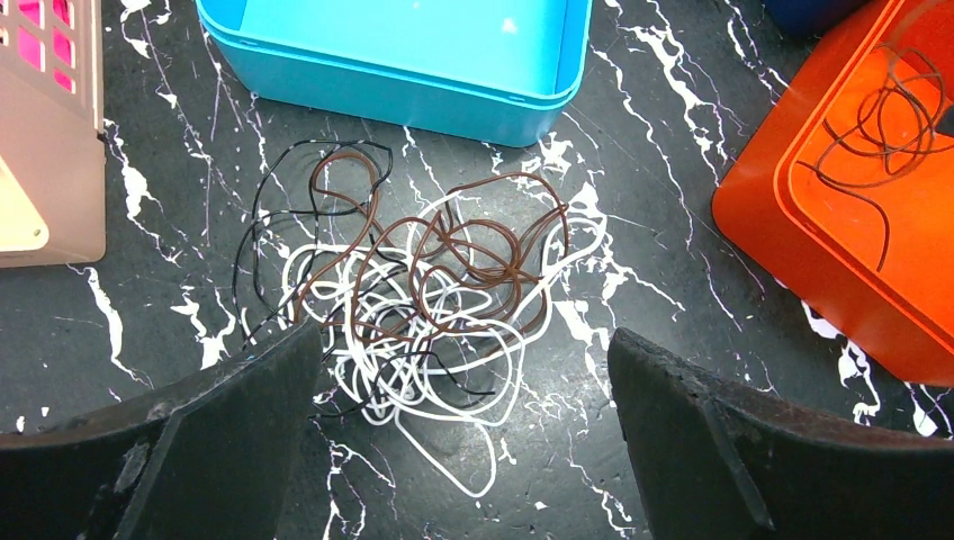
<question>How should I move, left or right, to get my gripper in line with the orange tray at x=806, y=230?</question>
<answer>Right, as far as I can tell.</answer>
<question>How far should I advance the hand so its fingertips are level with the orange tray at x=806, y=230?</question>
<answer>0.094 m along the approach axis.</answer>
